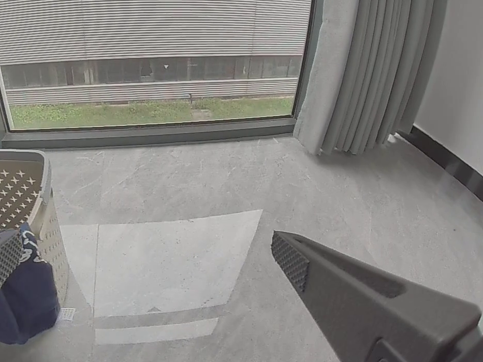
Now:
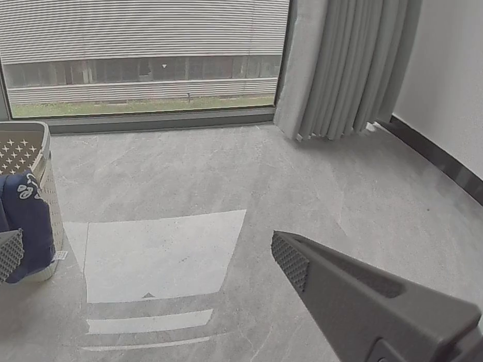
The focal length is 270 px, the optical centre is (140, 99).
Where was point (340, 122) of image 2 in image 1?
[364, 136]
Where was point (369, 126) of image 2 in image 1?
[390, 138]
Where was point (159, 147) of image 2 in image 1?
[172, 164]
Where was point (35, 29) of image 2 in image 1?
[34, 34]
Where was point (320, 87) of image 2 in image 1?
[346, 99]
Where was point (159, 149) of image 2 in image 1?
[171, 167]
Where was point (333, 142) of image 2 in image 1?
[356, 157]
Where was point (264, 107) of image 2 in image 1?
[282, 118]
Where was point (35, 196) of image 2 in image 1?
[34, 259]
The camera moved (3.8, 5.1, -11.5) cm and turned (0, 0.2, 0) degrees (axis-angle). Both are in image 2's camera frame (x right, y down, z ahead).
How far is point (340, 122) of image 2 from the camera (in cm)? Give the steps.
In image 1: (364, 136)
Lens distortion: too large to triangulate
Estimated depth ≈ 108.9 cm
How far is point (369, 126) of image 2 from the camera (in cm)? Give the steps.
In image 1: (390, 138)
Lens distortion: too large to triangulate
Estimated depth ≈ 126.2 cm
